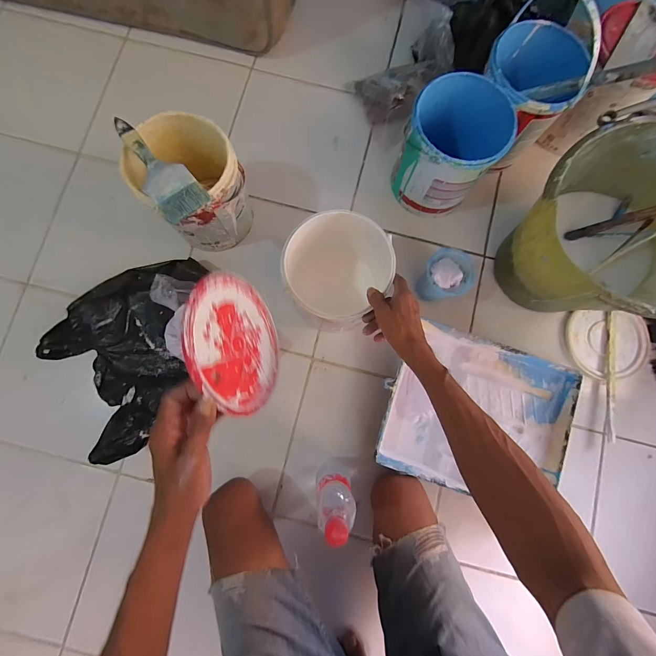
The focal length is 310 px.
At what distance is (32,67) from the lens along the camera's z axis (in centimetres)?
77.2

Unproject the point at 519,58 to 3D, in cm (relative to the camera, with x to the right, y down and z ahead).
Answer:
(39.1, -55.0, 63.4)

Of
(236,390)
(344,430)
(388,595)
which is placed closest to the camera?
(236,390)

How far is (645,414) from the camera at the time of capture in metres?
0.681

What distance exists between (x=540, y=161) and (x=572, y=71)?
0.198 meters

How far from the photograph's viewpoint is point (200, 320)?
342mm

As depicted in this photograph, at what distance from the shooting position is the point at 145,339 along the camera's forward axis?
0.656 meters

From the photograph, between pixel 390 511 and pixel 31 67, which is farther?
pixel 31 67

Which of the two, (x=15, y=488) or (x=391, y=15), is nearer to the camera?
(x=15, y=488)

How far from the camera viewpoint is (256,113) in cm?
71.5

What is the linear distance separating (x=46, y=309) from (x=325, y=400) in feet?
2.118

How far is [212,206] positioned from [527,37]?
0.696 m

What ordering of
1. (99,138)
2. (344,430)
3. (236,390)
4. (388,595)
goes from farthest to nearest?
(99,138) → (344,430) → (388,595) → (236,390)

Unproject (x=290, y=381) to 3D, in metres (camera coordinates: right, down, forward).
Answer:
(-0.080, 0.114, 0.660)

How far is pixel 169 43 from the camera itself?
2.836ft

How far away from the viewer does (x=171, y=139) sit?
0.559 meters

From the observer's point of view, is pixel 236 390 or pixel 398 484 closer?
pixel 236 390

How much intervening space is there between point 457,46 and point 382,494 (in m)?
0.889

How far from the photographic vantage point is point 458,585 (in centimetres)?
45.5

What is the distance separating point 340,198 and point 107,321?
1.887 ft

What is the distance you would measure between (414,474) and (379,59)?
37.79 inches

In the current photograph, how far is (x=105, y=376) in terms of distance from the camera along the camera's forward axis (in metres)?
0.641

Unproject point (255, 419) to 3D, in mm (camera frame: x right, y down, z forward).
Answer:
(-153, 193, 653)
